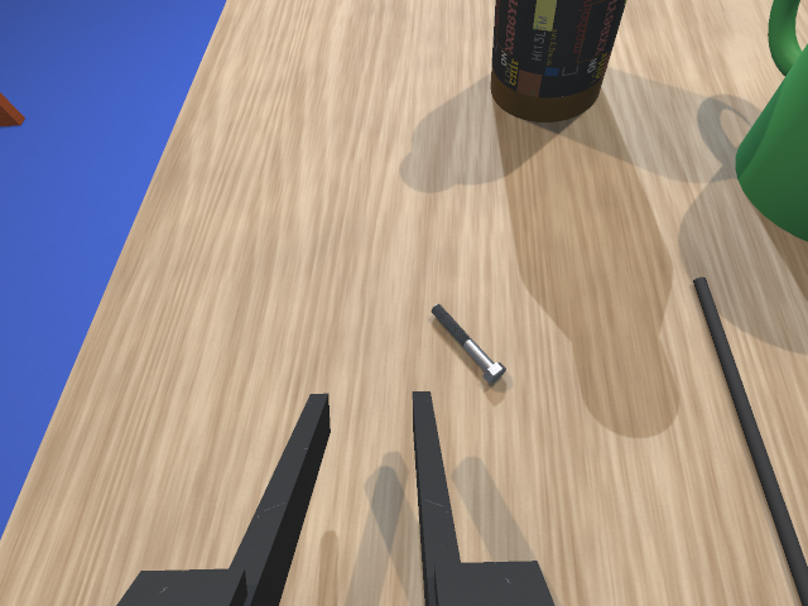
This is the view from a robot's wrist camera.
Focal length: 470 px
How far would the fingers have to move in a straight line to touch the bolt? Answer in a sentence.

The Euclidean distance from the gripper fingertips to the bolt is 49 millimeters.

can u tell if the surface at (501, 344) is left or right of gripper
Answer in a sentence.

For alignment with the surface at (501, 344), the direction of travel is right.

What distance is the surface at (530, 323) from the robot's fingertips? Answer in a sentence.

Right now, the surface at (530, 323) is 77 millimeters from the gripper tips.

In the direction the gripper is pointing, how far off is the surface at (265, 87)? Answer in a sentence.

Projected onto the approach axis, the distance from the fingertips to the surface at (265, 87) comes to 159 millimeters.

I need to point straight at the surface at (265, 87). How much left/right, how much up/down? Answer in a sentence.

Relative to where the gripper currently aims, the surface at (265, 87) lies 70 millimeters left and 135 millimeters up.

